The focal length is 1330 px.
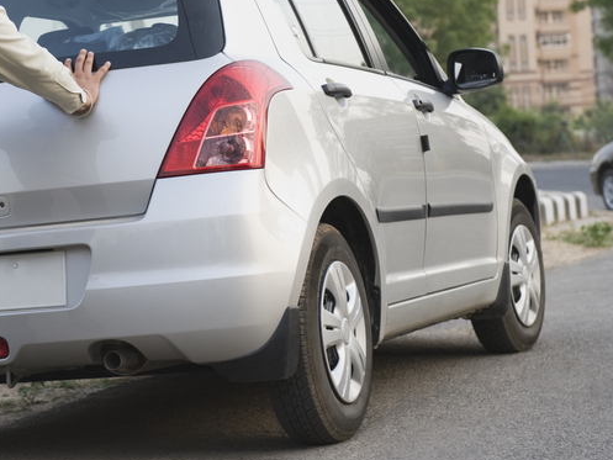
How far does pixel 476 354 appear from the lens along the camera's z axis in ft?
20.8

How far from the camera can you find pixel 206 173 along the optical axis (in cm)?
383

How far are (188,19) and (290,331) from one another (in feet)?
3.34

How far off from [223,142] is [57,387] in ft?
8.45

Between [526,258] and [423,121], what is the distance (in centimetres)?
138

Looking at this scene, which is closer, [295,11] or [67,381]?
[295,11]

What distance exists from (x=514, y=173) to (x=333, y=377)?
7.59 feet

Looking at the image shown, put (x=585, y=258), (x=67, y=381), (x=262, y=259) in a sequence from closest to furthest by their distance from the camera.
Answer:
(x=262, y=259)
(x=67, y=381)
(x=585, y=258)

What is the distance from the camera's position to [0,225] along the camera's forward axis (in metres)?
3.93

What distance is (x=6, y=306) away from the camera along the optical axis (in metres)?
3.88

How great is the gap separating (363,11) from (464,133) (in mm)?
712

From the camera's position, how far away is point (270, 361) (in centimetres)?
388

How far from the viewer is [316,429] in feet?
13.6

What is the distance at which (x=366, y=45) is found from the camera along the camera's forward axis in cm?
514

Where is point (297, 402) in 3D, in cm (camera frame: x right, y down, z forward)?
(-3, 53, 408)

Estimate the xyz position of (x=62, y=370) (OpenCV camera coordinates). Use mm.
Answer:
(-757, 437, 4098)

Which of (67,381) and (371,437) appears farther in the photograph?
(67,381)

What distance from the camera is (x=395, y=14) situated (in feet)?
18.8

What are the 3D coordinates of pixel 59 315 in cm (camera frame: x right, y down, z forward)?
(-71, 25, 382)

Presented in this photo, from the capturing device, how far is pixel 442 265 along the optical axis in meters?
5.21

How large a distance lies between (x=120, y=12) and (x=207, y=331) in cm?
111

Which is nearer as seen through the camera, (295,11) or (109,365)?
(109,365)

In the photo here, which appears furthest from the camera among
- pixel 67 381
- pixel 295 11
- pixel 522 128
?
pixel 522 128
